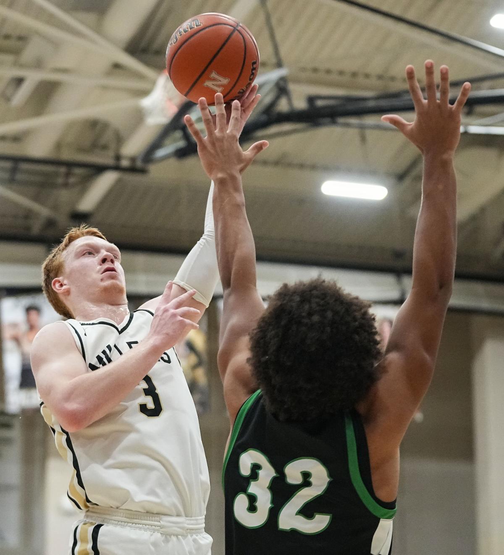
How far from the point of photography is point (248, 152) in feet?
16.6

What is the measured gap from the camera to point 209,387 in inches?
847

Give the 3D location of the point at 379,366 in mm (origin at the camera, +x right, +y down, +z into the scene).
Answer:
(298, 208, 3851)

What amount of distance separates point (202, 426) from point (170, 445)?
15.9 meters

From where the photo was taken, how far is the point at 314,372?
3.75m

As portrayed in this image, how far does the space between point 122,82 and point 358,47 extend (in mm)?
2868

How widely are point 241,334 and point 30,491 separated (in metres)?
16.1

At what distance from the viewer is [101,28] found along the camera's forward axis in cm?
1652

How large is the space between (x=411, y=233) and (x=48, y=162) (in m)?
6.57

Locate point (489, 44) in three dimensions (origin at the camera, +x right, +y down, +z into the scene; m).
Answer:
(2.73, -2.68, 19.01)

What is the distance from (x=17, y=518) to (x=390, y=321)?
5598 millimetres

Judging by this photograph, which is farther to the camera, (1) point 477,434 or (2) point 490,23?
(1) point 477,434

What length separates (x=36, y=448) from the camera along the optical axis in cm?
2052

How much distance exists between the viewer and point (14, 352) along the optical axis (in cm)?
2096

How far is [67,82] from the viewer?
1852 centimetres

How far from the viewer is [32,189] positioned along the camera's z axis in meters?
23.4

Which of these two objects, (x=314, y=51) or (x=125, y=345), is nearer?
(x=125, y=345)

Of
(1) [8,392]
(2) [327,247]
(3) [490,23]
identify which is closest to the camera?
(3) [490,23]

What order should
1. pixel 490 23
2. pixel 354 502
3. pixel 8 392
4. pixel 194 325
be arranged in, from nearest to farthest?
pixel 354 502
pixel 194 325
pixel 490 23
pixel 8 392

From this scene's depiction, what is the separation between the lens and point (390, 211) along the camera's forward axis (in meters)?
24.2

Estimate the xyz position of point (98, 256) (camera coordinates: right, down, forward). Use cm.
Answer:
(-56, -8, 606)

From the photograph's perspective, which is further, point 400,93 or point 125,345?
point 400,93

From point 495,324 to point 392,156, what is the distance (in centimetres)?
307
